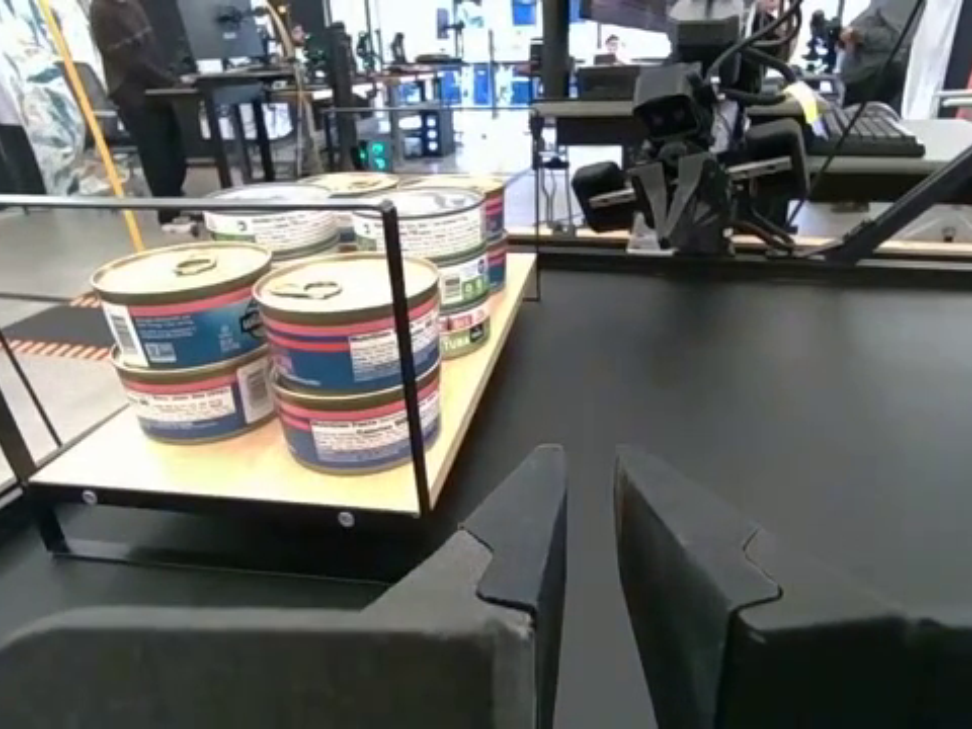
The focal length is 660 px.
Does the end effector need a leftward or rightward shift to align with the tin at (175, 292)? From what I can see, left.
What is the forward (approach-axis) distance from the jaw tips to the tin at (175, 292) (inches)? A rough figure will do. 8 inches more.
